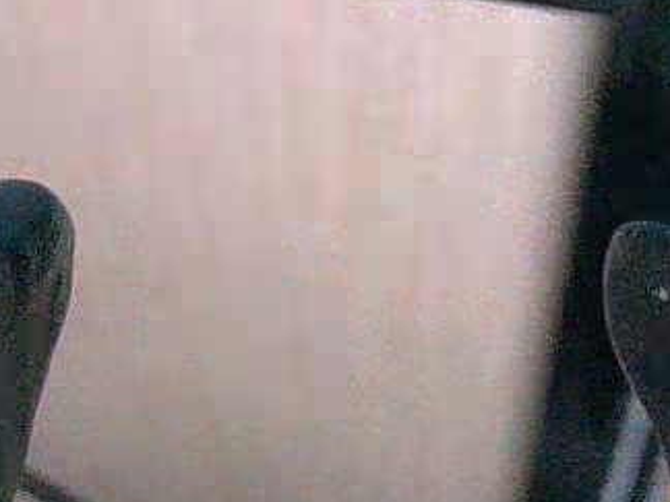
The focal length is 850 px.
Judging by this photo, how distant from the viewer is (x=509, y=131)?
0.944ft

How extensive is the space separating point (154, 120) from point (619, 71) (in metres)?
0.204

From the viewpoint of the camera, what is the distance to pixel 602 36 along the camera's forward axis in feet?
0.821

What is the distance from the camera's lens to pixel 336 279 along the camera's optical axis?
383mm

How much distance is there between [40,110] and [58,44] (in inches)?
1.85

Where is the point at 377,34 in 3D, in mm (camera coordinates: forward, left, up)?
(291, -15, 76)

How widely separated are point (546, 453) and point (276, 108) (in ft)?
0.633

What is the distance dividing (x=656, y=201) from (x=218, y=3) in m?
0.172

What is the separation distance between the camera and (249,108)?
0.340 metres

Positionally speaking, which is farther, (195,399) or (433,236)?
(195,399)

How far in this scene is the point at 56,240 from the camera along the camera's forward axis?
0.092 meters

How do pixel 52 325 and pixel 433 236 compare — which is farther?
pixel 433 236

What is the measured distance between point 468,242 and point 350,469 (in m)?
0.204

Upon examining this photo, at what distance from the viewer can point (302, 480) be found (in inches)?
20.42

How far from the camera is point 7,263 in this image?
7.6 cm

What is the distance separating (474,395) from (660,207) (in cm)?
14.1

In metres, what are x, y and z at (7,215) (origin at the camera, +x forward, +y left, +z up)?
(0.084, 0.033, 0.004)

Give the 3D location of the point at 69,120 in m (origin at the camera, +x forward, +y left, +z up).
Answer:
(0.399, 0.129, 0.063)

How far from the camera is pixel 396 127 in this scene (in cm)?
31.2

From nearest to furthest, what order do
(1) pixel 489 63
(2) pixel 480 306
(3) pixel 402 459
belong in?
1. (1) pixel 489 63
2. (2) pixel 480 306
3. (3) pixel 402 459

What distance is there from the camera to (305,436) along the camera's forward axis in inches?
19.09

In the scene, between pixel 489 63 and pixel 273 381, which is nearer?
pixel 489 63

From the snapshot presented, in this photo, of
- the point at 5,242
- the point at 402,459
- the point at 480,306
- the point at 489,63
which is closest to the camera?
the point at 5,242
